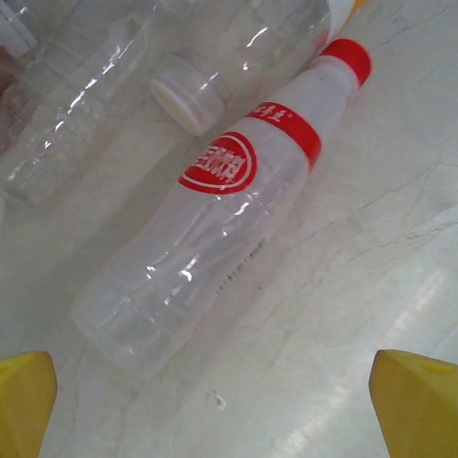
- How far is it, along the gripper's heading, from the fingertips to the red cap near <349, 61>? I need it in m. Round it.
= 0.15
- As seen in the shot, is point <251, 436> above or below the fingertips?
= below
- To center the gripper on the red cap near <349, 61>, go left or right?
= right
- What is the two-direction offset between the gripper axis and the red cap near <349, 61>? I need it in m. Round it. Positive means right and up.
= [0.07, 0.07]
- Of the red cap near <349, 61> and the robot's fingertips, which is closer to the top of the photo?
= the red cap near <349, 61>
